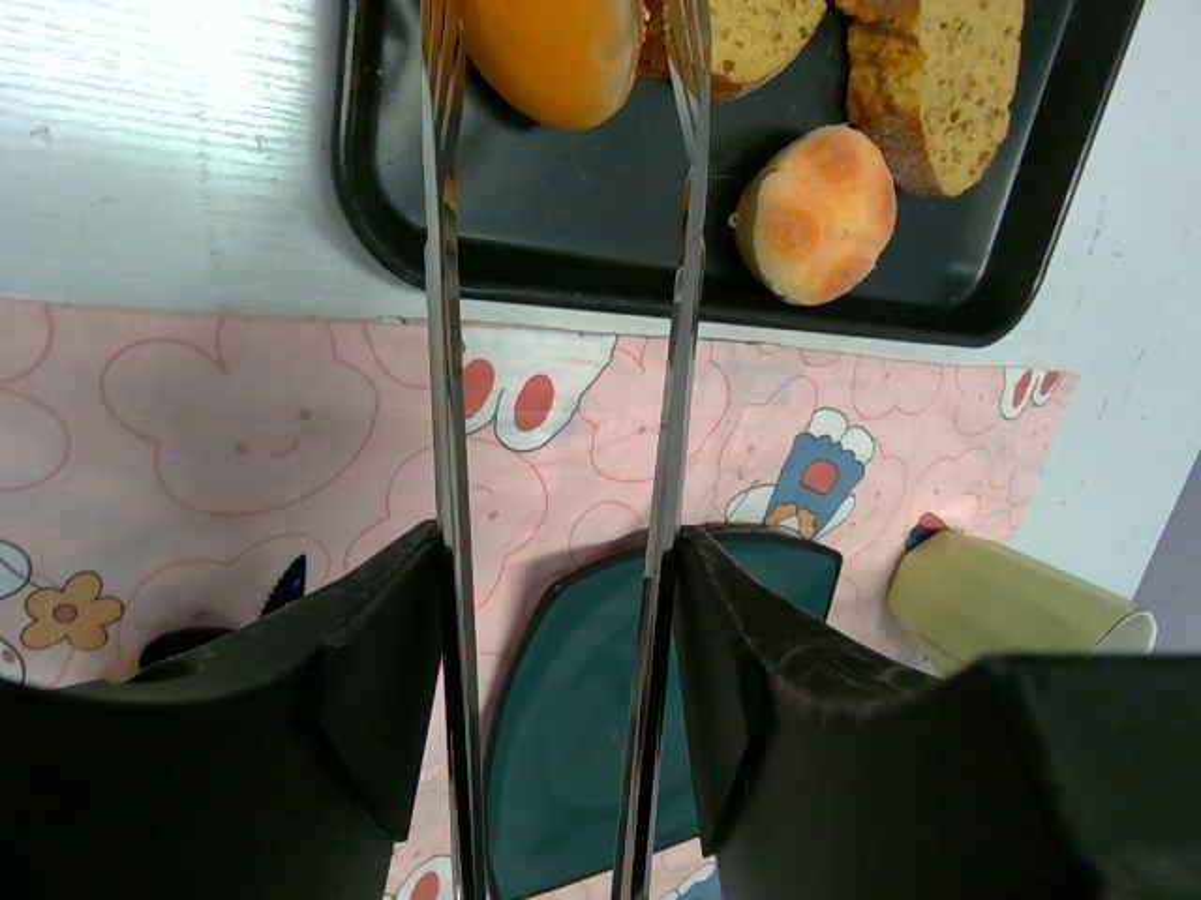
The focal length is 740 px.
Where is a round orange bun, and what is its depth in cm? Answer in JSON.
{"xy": [815, 220], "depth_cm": 26.4}
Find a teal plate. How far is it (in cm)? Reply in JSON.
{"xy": [556, 749], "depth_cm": 32.2}
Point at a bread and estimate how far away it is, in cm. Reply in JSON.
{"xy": [931, 89], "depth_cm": 28.2}
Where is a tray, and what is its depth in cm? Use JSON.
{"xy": [569, 216], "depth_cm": 25.4}
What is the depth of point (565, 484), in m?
0.293
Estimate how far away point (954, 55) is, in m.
0.284
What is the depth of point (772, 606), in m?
0.098
